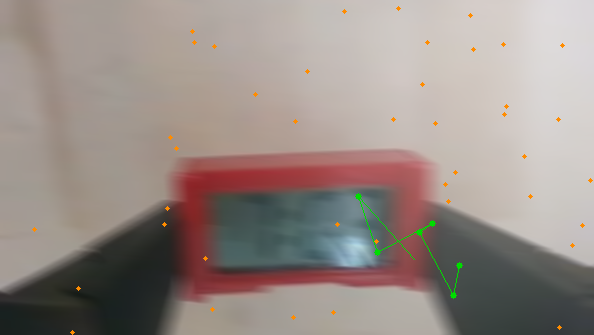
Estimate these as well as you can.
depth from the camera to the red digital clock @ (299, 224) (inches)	4
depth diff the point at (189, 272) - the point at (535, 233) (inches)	-3
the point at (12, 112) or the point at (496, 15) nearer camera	point at (12, 112)
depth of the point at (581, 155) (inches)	7
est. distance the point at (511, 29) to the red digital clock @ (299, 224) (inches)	5
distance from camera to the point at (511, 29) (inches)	6
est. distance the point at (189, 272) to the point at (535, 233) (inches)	6
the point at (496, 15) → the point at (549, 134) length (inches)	2
